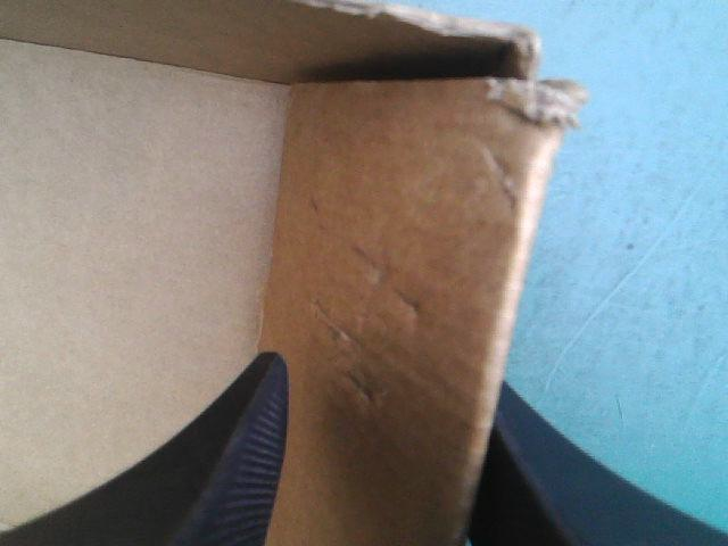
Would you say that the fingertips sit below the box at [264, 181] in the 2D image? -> Yes.
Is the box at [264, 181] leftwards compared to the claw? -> Yes
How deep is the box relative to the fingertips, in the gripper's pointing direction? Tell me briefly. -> It's 74 mm.
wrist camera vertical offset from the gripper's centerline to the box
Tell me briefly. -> A correction of 29 mm up.
